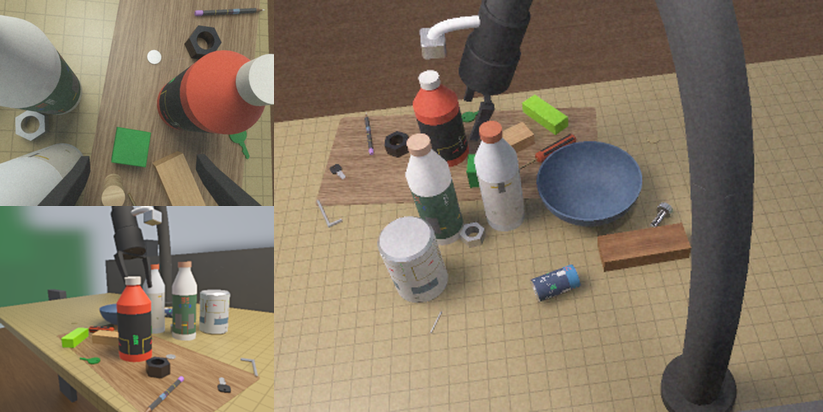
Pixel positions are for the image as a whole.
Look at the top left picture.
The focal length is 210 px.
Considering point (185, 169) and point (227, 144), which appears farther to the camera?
point (227, 144)

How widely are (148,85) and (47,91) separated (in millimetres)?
155

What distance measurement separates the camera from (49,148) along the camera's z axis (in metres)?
0.20

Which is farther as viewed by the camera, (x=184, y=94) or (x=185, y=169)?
(x=185, y=169)

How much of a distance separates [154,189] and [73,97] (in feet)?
0.50

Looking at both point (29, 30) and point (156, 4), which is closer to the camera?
point (29, 30)

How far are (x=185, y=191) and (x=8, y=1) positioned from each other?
0.33 m

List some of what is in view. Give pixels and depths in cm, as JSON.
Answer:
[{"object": "bottle", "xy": [35, 174], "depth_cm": 12.9}, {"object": "cylinder", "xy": [113, 191], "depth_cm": 21.2}, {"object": "coin", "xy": [154, 57], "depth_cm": 28.3}, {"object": "nut", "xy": [23, 126], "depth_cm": 24.8}, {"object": "block", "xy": [131, 147], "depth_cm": 23.1}]

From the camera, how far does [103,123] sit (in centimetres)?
26.8

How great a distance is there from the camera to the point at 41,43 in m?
0.13

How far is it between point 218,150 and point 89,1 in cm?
26.7

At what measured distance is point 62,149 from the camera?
21.3 centimetres

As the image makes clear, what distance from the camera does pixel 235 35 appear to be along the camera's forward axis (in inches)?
11.91

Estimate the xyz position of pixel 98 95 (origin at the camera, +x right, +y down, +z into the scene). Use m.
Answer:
(-0.050, -0.010, 0.272)

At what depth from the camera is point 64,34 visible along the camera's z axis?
0.900 ft

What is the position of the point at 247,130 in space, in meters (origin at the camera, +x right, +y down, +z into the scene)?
(0.153, 0.039, 0.290)

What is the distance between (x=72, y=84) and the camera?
202mm

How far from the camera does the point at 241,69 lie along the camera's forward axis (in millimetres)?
131
